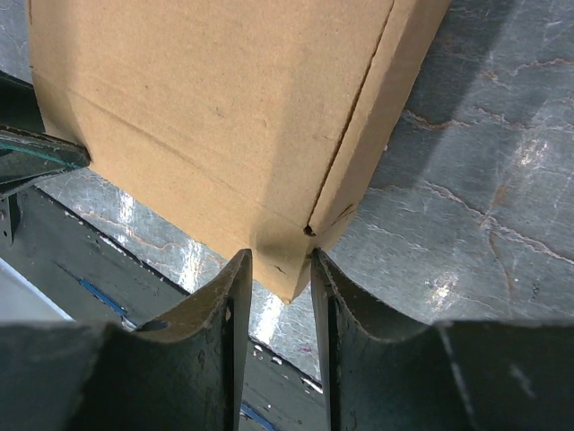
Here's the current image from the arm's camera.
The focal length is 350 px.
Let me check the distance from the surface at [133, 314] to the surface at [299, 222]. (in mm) 226 mm
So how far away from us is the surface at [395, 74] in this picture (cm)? 10.8 cm
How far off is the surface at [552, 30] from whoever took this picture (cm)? 12.0 cm
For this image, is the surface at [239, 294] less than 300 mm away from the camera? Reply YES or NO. YES
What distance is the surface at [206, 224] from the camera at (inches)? 6.5 in
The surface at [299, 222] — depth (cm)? 13.2 cm
